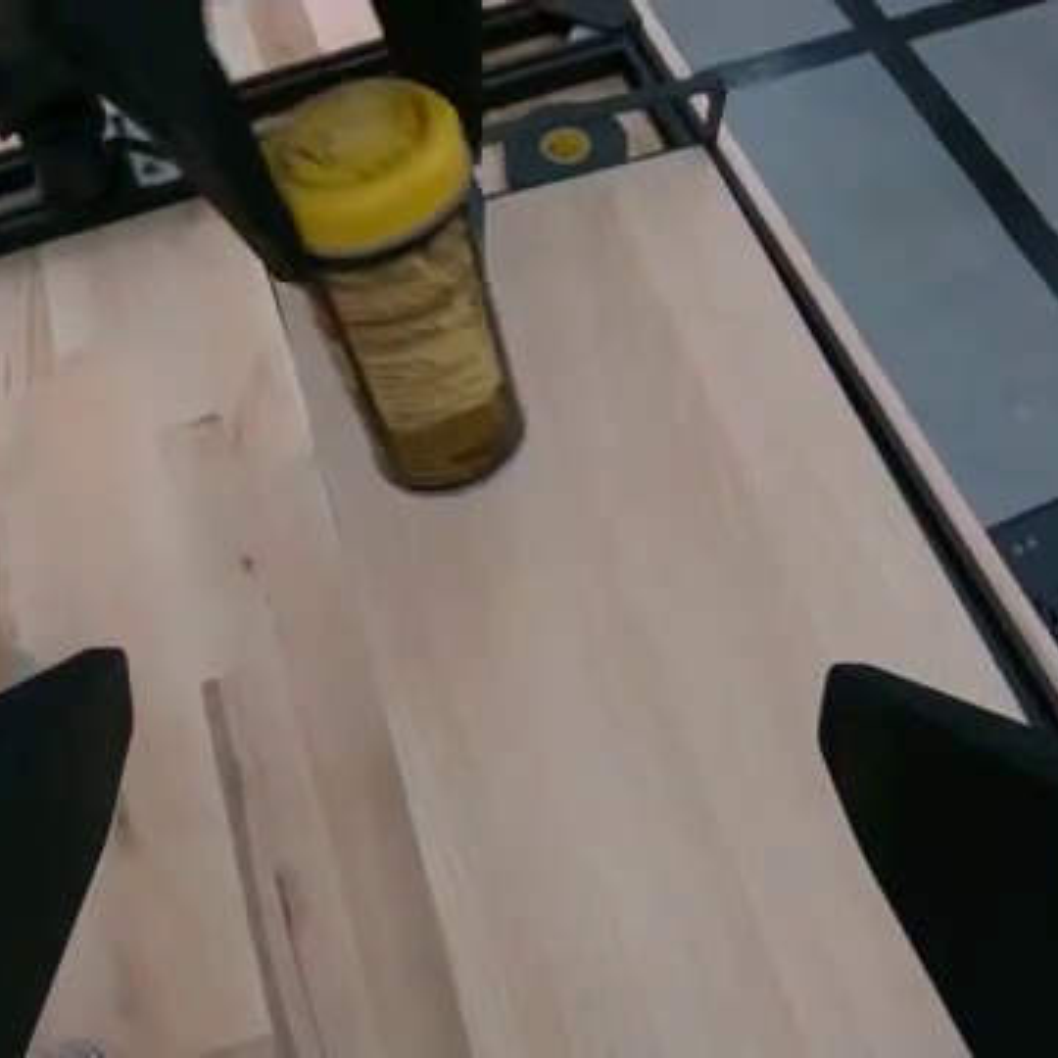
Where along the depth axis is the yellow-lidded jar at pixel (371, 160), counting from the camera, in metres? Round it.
0.21 m
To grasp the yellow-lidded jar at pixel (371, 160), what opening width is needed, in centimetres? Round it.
4 cm
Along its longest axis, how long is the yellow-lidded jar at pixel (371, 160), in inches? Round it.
4 in
